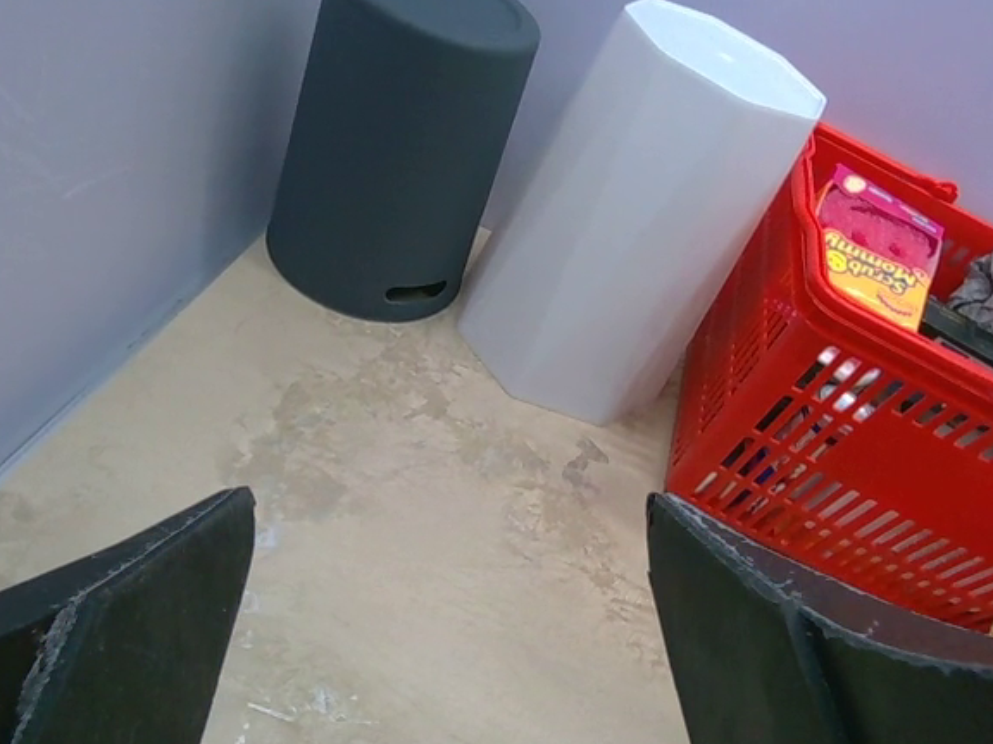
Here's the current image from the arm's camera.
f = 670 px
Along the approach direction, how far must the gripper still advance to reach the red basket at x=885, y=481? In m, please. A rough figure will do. About 0.19 meters.
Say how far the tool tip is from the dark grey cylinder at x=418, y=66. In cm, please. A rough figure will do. About 39 centimeters.
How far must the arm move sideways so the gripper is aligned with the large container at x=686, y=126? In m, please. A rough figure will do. Just about 0.14 meters to the right.
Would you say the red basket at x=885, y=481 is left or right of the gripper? Right, that's it.
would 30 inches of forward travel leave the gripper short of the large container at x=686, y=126 nope
